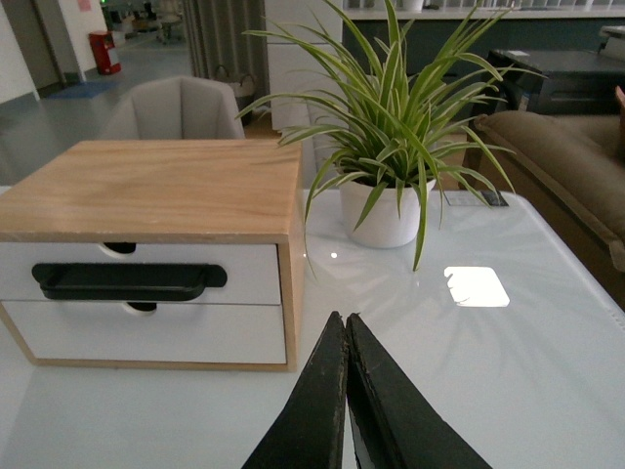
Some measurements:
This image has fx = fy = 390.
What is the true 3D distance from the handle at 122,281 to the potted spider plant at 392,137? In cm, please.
Roughly 43.9 cm.
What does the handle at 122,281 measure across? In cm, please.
Around 3.7 cm, I'd say.
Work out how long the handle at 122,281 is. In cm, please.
I'd guess 18.6 cm.
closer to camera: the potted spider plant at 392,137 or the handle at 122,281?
The handle is nearer.
